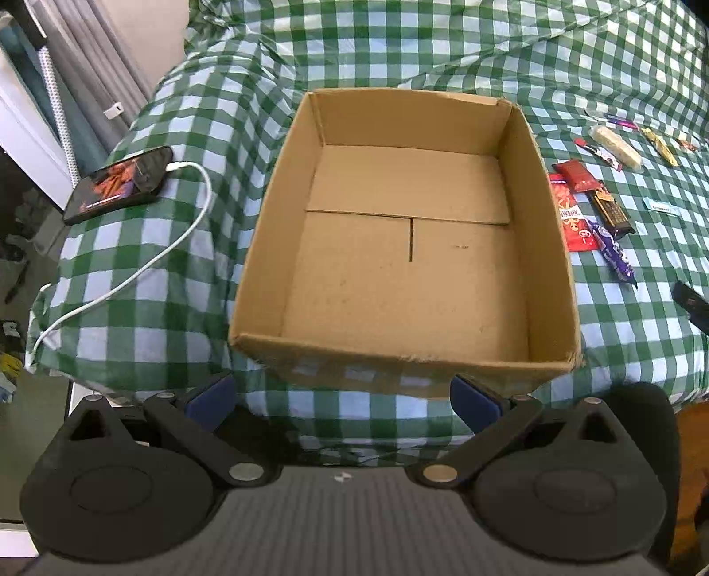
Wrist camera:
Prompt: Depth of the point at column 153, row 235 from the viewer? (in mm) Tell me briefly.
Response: Somewhere near 284 mm.

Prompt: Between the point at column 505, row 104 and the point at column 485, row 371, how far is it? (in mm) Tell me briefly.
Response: Best guess: 337 mm.

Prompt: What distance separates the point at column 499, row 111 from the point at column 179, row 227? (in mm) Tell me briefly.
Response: Roughly 411 mm in a straight line.

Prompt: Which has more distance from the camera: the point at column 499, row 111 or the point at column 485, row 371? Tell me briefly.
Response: Looks like the point at column 499, row 111.

